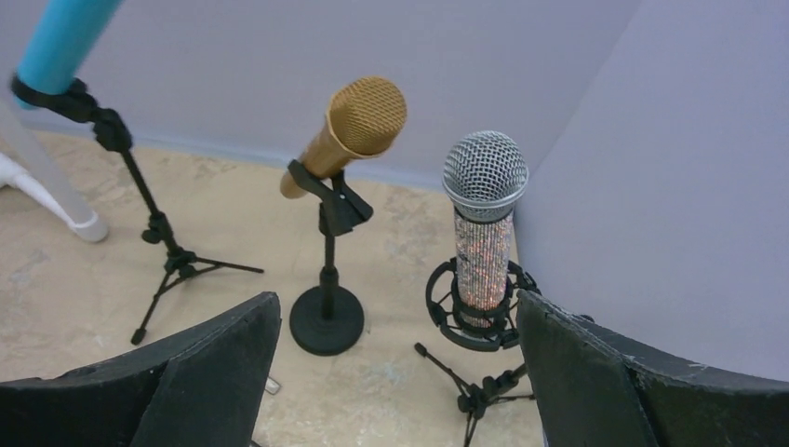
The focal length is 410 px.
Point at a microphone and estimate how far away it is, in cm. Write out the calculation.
Position in the image: (366, 111)
Opposite edges: (326, 113), (387, 149)
Apparent span = √((387 − 326)² + (149 − 113)²) = 71 px
Physical span ≈ 4.4 cm
Distance = focal length × physical span ÷ apparent span = 410 × 4.4 ÷ 71 = 25.4 cm
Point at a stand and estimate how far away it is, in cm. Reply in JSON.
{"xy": [73, 104], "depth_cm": 33.7}
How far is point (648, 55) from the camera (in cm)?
49.7
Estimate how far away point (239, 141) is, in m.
0.763
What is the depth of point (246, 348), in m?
0.113
